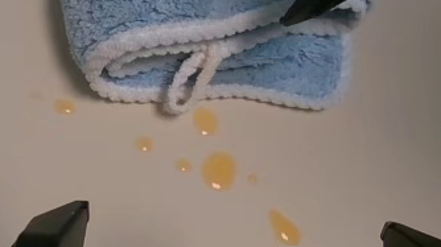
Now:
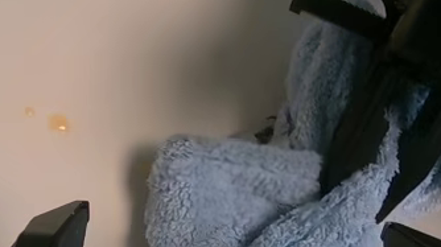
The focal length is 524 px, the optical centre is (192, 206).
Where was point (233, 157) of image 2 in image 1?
moved
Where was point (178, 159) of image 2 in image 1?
moved
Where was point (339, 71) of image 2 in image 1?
moved
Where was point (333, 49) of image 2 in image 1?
moved
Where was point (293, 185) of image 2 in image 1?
moved
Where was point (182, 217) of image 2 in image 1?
moved
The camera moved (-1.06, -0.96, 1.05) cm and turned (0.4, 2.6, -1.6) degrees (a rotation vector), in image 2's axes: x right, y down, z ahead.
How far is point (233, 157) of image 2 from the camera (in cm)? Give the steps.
Same point in image 1: it moved, so can't triangulate
Depth ≈ 22.3 cm
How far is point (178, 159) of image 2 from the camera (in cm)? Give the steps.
Same point in image 1: it moved, so can't triangulate
Depth ≈ 21.8 cm
